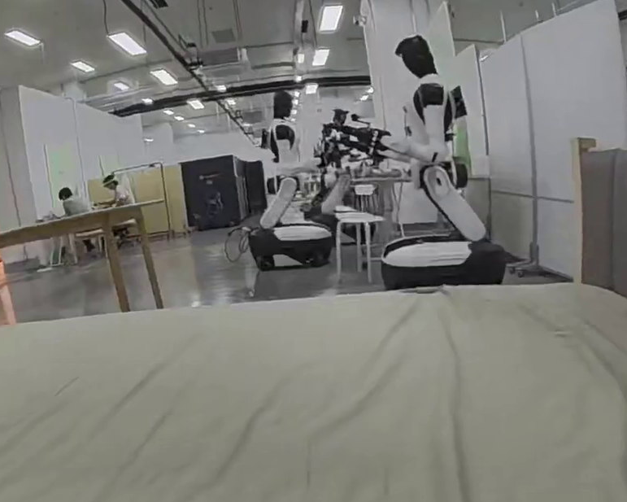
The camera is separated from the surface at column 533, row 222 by 11ft.
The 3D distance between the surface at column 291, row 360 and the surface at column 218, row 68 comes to 29ft.
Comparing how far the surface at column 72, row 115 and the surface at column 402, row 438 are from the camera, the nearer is the surface at column 402, row 438.
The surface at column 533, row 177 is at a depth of 11ft.
